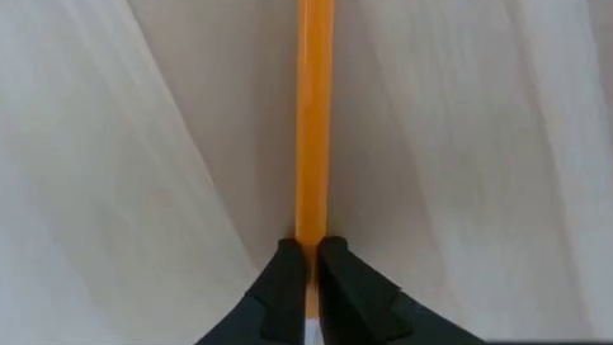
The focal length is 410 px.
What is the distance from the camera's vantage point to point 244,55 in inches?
3.74

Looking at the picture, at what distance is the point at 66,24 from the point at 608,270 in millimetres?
151

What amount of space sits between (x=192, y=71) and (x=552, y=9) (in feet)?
0.27

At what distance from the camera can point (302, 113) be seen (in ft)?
0.32

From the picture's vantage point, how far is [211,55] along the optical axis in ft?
0.31

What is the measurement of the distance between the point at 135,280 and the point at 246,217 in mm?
38

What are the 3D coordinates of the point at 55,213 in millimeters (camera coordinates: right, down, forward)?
(-67, 11, 104)

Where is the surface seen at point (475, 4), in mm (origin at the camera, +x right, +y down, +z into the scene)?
(37, -37, 94)

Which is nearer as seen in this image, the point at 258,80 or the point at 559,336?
the point at 258,80

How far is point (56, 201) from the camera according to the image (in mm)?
103

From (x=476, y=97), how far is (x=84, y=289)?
116 mm

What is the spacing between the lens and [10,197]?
10.2 cm

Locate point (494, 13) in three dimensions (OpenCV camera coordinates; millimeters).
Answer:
(41, -35, 95)

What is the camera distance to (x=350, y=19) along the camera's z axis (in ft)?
0.31

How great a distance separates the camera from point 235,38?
94 mm

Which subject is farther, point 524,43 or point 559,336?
point 559,336

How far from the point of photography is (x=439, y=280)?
0.11m

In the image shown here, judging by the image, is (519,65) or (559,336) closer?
(519,65)

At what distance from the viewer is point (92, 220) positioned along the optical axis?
0.345 ft

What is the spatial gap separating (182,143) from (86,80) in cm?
2.7
